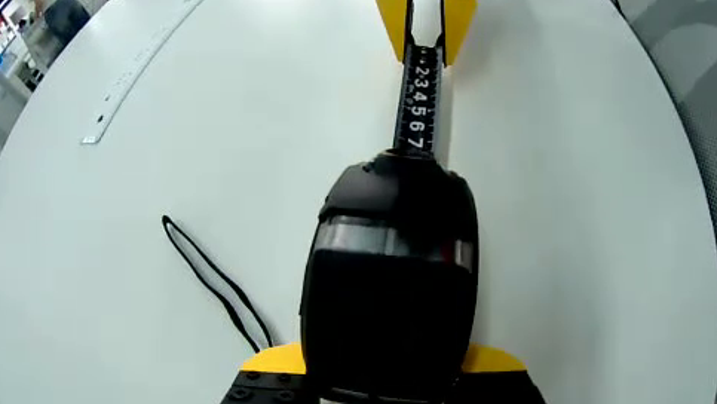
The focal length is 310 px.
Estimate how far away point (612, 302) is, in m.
0.14
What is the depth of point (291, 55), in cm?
23.2
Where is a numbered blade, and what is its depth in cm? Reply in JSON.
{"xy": [417, 110], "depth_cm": 17.4}
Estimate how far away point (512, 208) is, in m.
0.17
